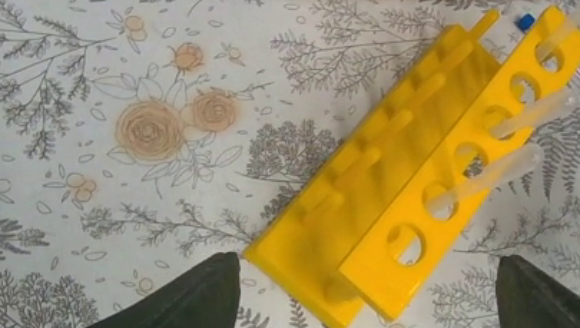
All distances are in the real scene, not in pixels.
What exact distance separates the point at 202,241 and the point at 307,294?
7.0 cm

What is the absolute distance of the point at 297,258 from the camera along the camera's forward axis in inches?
14.73

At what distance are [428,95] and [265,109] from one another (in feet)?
0.370

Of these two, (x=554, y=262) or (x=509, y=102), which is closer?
(x=509, y=102)

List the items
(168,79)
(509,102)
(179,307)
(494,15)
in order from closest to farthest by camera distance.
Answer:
(179,307) → (509,102) → (168,79) → (494,15)

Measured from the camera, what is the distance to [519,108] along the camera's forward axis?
1.148 feet

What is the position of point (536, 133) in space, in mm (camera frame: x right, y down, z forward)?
(192, -24, 458)

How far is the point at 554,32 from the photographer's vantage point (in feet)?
1.226

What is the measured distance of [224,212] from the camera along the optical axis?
15.21 inches

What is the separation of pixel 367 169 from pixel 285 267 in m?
0.083

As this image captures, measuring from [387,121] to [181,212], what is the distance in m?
0.148

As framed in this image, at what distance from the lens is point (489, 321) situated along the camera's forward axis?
0.405m

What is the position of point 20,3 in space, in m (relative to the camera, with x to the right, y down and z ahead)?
(-0.158, -0.095, 0.397)

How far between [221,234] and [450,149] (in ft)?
0.484

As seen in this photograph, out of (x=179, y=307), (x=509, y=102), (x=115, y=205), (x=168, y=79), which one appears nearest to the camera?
(x=179, y=307)

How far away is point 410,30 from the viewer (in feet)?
1.503

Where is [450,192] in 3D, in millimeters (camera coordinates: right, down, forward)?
(87, 15, 323)

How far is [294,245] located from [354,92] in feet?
0.401

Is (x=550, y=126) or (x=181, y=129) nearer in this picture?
(x=181, y=129)

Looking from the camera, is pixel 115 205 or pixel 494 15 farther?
pixel 494 15

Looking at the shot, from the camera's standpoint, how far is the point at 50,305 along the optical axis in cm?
35.1

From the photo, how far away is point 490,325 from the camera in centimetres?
40.4

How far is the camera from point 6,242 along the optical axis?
13.99 inches
